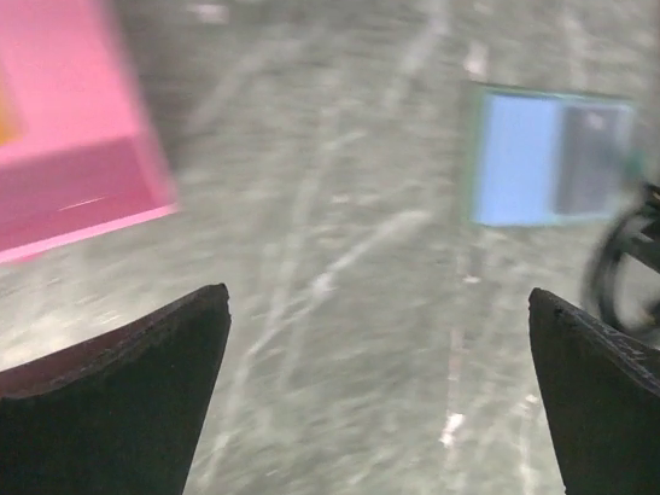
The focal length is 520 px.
Could you estimate how far point (241, 105) is from the camera? Tell me briefly.
Answer: Around 0.321 m.
Say which is more distant from the camera: point (59, 27) or point (444, 309). Answer in a sentence.
Answer: The farther one is point (444, 309).
Are the camera and point (187, 448) separated by more than 0.3 m? Return a boolean.
Answer: false
Depth to point (179, 479), please. Tell me briefly.
Answer: 0.125 m from the camera.
What's the depth of point (350, 483) in this frame? Tell me briefly.
Answer: Looks like 0.421 m.
What is the distance between the camera and point (298, 99)? Tell me briefly.
Answer: Depth: 0.329 m.
Please determine how far apart point (59, 27) and point (179, 479) are. Tell me briefly.
Answer: Just about 0.252 m.
